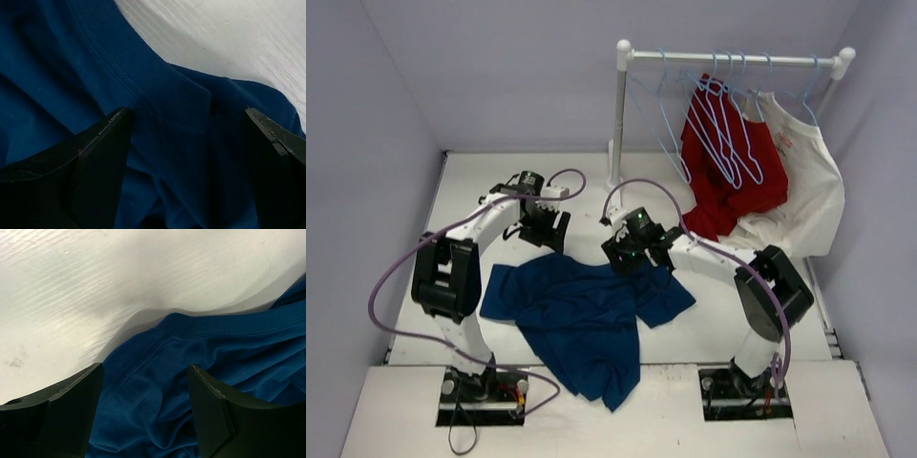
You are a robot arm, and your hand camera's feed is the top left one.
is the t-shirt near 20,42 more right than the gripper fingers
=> no
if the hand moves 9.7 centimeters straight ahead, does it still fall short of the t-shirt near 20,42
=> no
